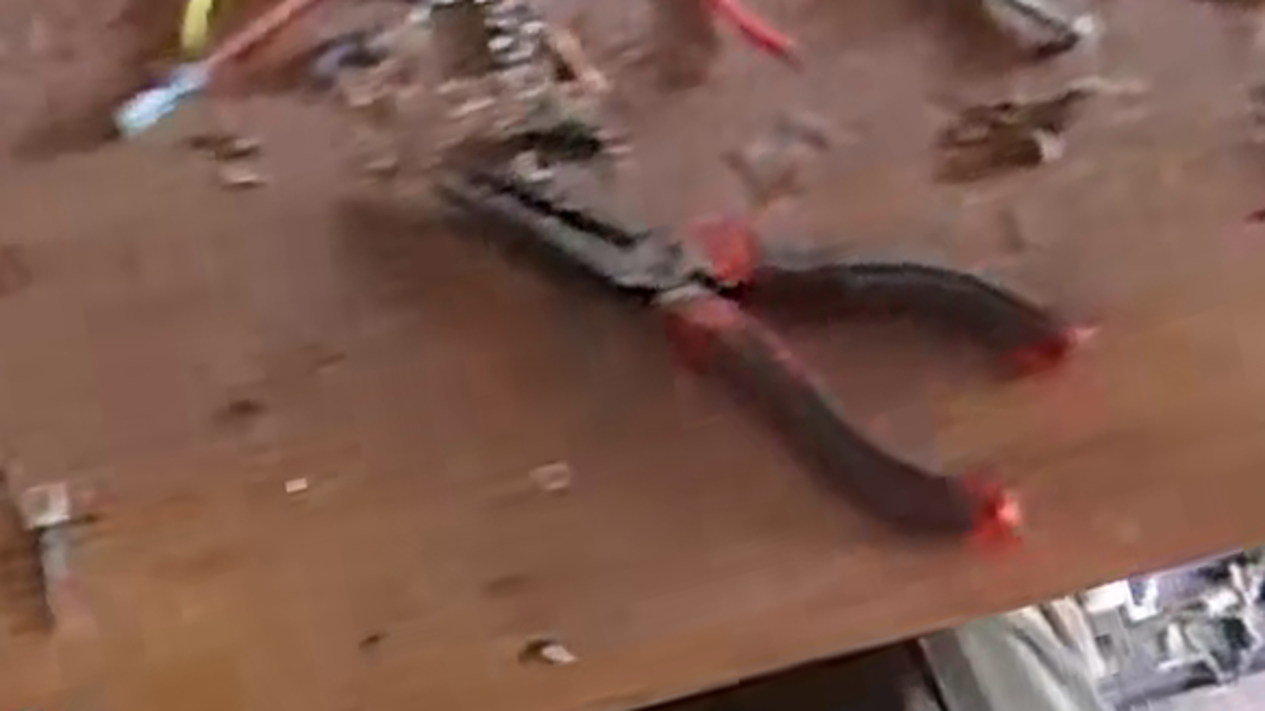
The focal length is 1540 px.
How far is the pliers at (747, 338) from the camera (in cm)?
36.4
